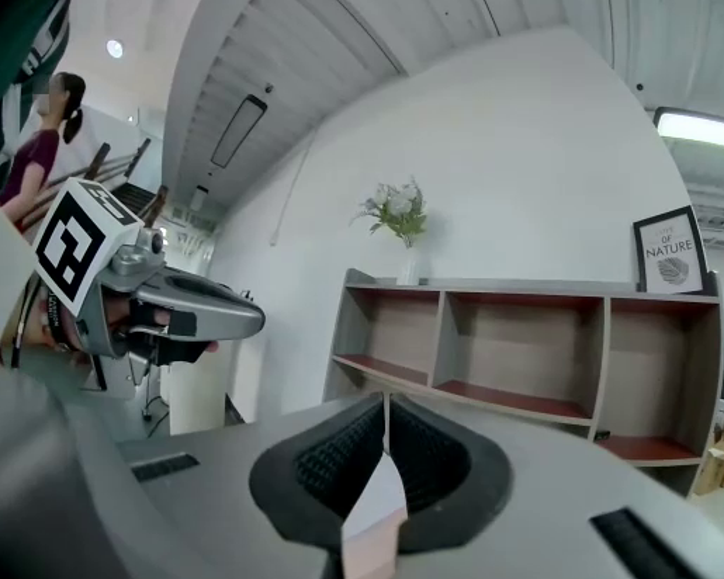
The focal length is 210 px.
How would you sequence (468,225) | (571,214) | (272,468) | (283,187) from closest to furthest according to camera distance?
(272,468) → (571,214) → (468,225) → (283,187)

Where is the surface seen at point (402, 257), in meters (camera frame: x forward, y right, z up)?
(0.637, 0.125, 0.098)

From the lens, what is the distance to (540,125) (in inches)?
15.82

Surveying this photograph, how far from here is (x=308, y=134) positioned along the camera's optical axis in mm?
1518

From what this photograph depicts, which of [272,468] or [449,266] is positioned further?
[449,266]

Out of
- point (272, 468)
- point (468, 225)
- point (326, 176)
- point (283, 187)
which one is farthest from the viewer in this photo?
point (283, 187)

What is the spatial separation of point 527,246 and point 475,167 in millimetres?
300

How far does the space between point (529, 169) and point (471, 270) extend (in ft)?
1.092

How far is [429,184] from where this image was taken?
62.5 cm

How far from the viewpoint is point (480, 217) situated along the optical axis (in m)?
0.494

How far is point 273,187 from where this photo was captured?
165.7cm

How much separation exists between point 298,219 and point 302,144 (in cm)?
87.4

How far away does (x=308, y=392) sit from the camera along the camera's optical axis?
0.791 meters

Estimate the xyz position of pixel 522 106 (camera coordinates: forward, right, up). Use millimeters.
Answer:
(445, 517, 616)

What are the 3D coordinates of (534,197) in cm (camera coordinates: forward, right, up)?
(40.2, 42.8, 23.2)

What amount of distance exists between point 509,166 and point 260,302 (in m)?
1.368

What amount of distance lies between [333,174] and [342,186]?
5.78 inches

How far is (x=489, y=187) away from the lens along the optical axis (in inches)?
19.19

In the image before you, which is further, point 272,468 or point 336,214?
point 336,214

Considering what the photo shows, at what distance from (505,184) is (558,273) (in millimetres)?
280

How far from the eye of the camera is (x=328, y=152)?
115.9 cm

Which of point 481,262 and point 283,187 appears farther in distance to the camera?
point 283,187

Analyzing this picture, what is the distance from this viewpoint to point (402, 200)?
1.681ft
